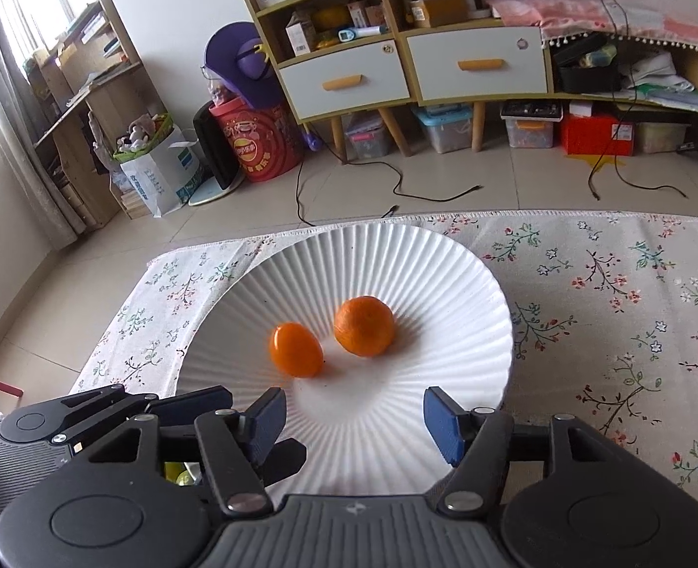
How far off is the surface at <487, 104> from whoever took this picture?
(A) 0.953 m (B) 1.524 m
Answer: A
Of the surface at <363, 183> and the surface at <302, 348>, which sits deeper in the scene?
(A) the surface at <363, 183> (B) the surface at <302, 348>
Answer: A
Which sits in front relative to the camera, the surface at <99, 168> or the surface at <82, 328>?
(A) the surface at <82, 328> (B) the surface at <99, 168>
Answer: A
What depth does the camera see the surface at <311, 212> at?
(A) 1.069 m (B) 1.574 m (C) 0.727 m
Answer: A
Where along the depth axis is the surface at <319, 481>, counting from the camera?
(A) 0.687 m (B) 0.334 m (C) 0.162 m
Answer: C
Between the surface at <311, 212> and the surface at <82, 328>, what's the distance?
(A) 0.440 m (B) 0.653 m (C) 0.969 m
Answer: C
